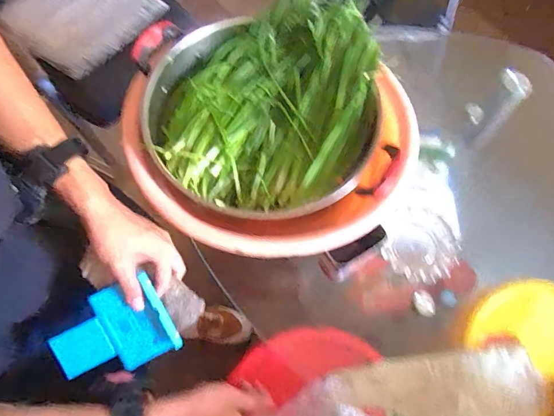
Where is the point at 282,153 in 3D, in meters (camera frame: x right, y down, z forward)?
(0.009, -0.082, 0.590)

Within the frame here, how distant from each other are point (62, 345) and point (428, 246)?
0.542 metres

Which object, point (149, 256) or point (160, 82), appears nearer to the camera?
point (149, 256)

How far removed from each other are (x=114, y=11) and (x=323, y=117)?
0.962 meters

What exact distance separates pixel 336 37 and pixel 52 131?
0.408 meters

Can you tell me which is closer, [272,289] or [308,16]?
[308,16]

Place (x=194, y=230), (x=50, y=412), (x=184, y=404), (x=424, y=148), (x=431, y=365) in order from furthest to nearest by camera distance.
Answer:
(x=424, y=148) > (x=431, y=365) > (x=194, y=230) > (x=184, y=404) > (x=50, y=412)

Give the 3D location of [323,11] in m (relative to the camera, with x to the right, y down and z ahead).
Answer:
(0.072, -0.300, 0.593)

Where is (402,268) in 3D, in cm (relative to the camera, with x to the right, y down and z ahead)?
(20.1, 9.7, 60.9)

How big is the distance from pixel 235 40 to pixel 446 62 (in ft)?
2.304

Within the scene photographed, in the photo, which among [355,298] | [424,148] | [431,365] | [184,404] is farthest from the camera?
[424,148]

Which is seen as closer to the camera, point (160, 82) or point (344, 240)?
point (344, 240)

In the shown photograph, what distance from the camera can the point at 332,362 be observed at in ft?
1.918

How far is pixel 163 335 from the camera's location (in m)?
0.472

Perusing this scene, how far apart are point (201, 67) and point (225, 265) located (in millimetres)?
351

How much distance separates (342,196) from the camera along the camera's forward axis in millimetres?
524

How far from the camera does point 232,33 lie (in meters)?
0.638

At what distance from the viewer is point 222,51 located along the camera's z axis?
638 millimetres

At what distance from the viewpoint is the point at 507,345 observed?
60.2 centimetres

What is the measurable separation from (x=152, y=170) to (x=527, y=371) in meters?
0.657

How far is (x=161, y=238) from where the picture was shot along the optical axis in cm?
46.5

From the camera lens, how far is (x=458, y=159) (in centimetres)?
116.5

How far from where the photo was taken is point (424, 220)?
65.3 centimetres
